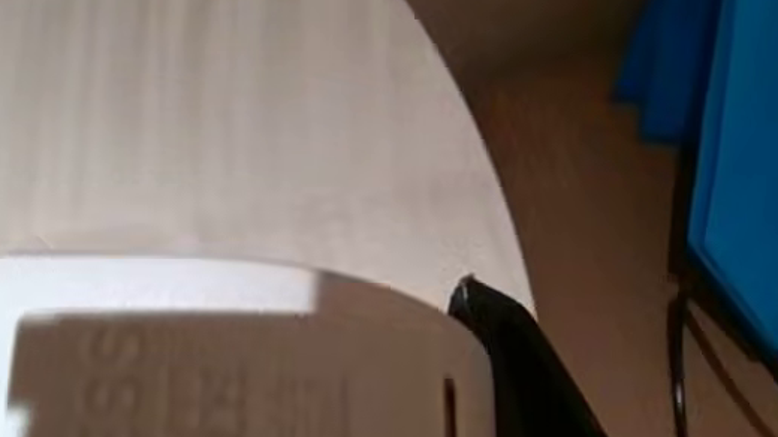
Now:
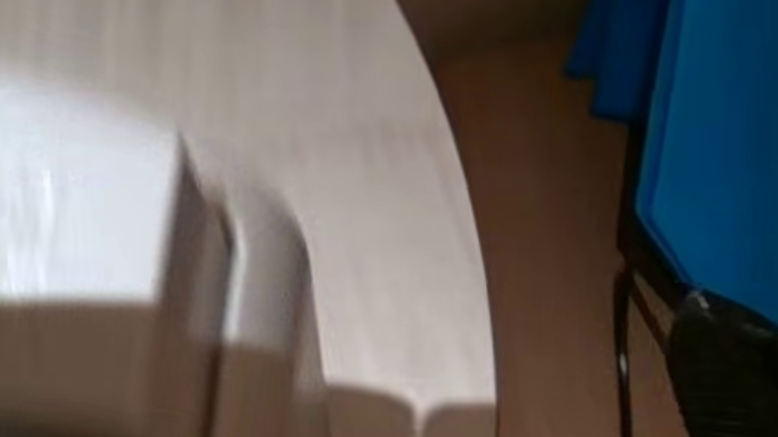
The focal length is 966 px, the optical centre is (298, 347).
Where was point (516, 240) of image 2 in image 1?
[565, 268]
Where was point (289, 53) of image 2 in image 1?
[332, 111]
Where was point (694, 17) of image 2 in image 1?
[744, 41]
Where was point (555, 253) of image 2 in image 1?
[605, 281]
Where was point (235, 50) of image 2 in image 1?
[277, 110]
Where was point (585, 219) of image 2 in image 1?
[635, 245]
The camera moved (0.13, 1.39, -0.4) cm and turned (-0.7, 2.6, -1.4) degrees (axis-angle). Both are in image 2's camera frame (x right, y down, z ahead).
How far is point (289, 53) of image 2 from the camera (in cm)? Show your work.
Same point in image 1: (332, 111)
Lens distortion: small
With the camera's turn undone = (332, 111) rotated by (0.7, -2.6, 1.4) degrees = (294, 99)
Shift in y = 99 - 53 = 46 px
Pixels from centre = 99 - 347 = -248 px
Depth = (focal length * move down - pixels from centre * move ahead) / shift = (966 * 1.39 - (-248) * (-0.4)) / 46 = (1342.74 - 99.2) / 46 = 1243.54 / 46 = 27.0 cm
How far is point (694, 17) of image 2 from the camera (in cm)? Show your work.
Same point in image 1: (744, 41)
Lens distortion: small
With the camera's turn undone = (744, 41) rotated by (0.7, -2.6, 1.4) degrees = (701, 44)
Shift in y = 44 - 17 = 27 px
Pixels from centre = 44 - 347 = -303 px
Depth = (focal length * move down - pixels from centre * move ahead) / shift = (966 * 1.39 - (-303) * (-0.4)) / 27 = (1342.74 - 121.2) / 27 = 1221.54 / 27 = 45.2 cm
